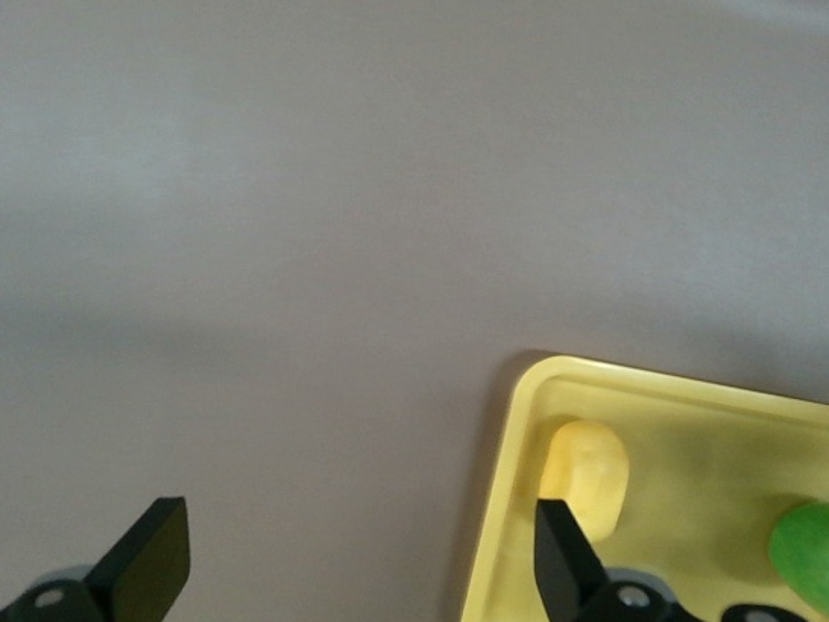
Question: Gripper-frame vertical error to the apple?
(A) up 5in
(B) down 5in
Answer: B

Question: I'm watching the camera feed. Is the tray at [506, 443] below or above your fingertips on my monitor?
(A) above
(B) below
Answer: A

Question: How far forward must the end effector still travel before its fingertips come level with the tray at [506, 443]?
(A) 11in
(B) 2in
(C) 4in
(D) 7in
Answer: A

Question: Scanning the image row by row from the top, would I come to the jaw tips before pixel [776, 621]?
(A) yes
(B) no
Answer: A

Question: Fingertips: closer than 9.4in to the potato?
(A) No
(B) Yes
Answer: A

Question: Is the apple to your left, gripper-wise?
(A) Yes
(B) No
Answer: B

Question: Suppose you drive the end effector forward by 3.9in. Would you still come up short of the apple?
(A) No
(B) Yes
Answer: B

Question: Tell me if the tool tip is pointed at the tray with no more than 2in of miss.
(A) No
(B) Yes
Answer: A

